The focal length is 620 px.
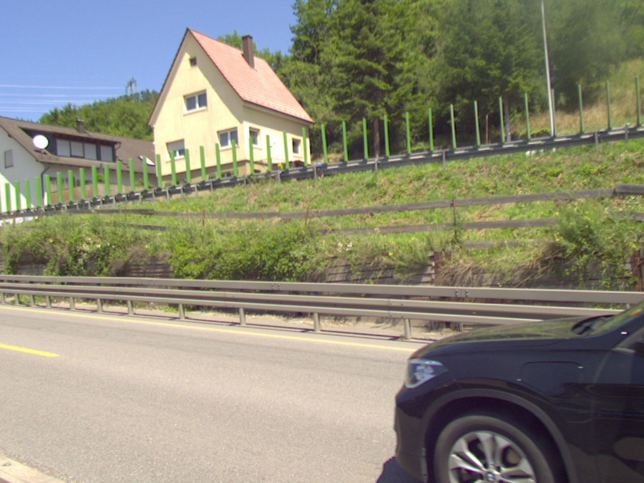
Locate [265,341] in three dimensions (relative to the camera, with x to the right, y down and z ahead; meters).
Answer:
(-0.97, 1.67, 10.64)

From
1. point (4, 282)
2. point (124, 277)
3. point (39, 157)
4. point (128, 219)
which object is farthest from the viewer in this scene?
point (39, 157)

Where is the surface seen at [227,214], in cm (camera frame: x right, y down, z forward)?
(-293, -81, 1923)

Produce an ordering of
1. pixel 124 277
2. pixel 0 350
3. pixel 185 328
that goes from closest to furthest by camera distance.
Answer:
pixel 0 350, pixel 185 328, pixel 124 277

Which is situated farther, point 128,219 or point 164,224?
point 128,219

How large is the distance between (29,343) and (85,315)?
5352 millimetres

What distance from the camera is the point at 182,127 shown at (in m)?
39.7

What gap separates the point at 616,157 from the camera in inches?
624

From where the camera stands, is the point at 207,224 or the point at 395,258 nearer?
the point at 395,258

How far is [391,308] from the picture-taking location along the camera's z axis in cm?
1062

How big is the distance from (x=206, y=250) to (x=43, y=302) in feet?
24.2

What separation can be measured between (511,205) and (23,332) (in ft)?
36.2

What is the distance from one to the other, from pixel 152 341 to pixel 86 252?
30.8ft

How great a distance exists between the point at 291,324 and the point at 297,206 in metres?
5.63

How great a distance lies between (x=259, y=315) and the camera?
49.4 feet

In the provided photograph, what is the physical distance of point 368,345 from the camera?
998 centimetres

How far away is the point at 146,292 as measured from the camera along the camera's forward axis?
17775mm

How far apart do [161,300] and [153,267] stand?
348 cm

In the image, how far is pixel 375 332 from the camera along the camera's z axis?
1174 centimetres

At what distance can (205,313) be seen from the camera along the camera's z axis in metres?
15.8

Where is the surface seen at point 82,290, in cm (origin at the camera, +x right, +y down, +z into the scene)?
(-639, 127, 1629)

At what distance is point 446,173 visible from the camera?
686 inches

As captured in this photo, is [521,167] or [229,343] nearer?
[229,343]
